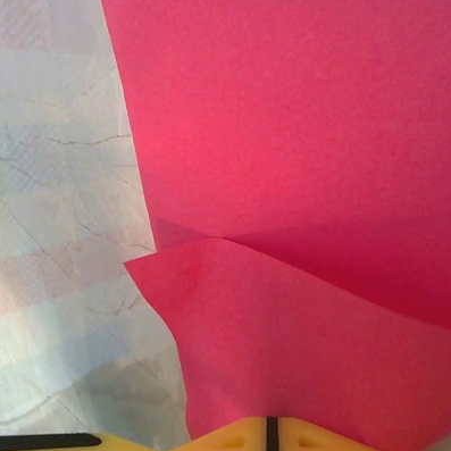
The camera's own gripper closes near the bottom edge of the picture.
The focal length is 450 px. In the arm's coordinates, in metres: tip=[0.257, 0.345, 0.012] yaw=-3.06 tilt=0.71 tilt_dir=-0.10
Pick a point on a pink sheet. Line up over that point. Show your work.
Pink sheet: pixel (403, 168)
Where the gripper would land: (279, 435)
Gap right in the image ~ 0.023 m
Gap up in the image ~ 0.056 m
Image right, in the arm's axes = (cos(yaw), sin(yaw)) = (cos(-3.06), sin(-3.06)) = (-0.997, -0.082)
Image up, in the arm's axes = (-sin(yaw), cos(yaw)) = (0.082, -0.997)
Move = gap right * image right + gap up * image up = 0.023 * (-0.997, -0.082) + 0.056 * (0.082, -0.997) = (-0.018, -0.058) m
Target = tip + move = (0.257, 0.345) + (-0.018, -0.058) = (0.239, 0.287) m
Length of the move = sqrt((-0.018)**2 + (-0.058)**2) = 0.061 m
Already lined up (within 0.02 m)? 0.061 >= 0.02, so no
